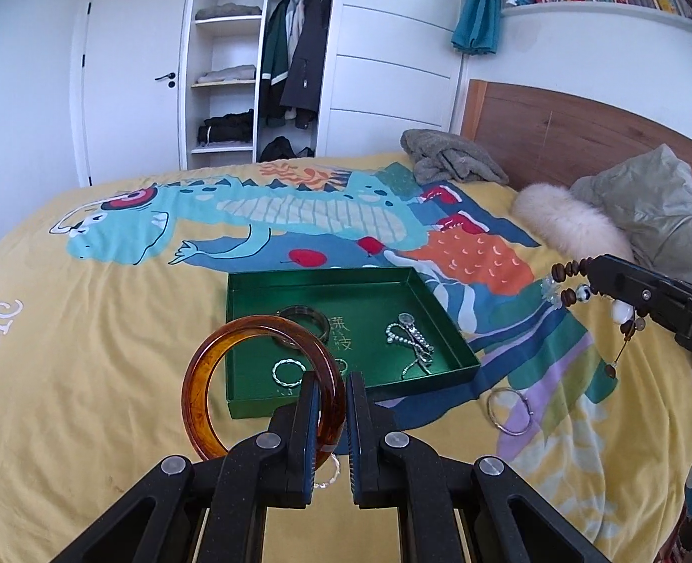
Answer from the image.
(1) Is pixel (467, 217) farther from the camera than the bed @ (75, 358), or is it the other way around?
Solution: pixel (467, 217)
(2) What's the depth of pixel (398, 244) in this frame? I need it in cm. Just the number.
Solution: 62.4
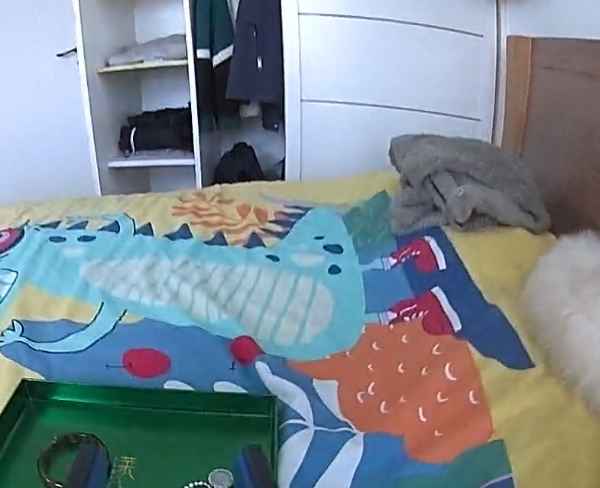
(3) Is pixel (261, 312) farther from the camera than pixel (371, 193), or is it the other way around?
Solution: pixel (371, 193)
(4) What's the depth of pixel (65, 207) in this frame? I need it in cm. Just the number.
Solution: 115.4
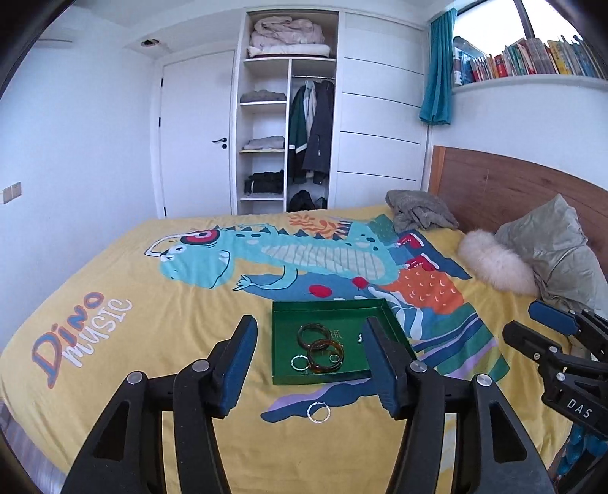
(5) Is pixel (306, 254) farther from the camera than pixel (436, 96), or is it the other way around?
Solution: pixel (436, 96)
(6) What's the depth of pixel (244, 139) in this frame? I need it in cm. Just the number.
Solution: 168.2
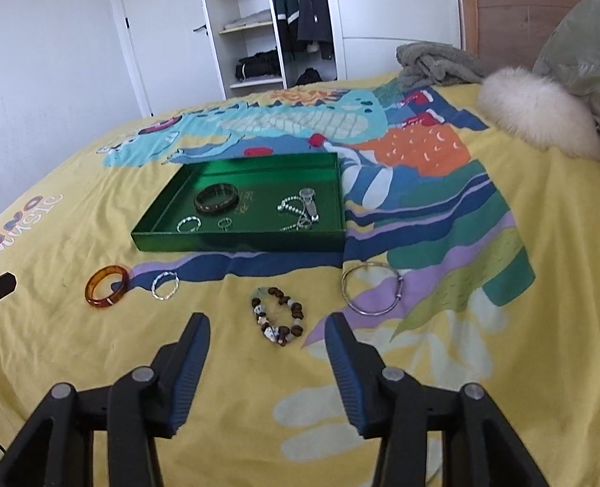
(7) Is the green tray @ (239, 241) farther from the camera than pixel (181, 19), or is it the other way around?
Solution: pixel (181, 19)
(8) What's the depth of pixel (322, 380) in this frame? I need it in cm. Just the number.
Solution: 22.6
